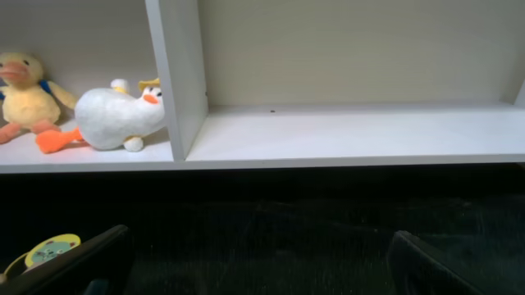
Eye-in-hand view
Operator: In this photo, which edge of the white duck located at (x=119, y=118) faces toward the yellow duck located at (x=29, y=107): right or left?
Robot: left
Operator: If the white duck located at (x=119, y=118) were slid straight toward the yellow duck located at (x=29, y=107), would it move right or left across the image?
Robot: left
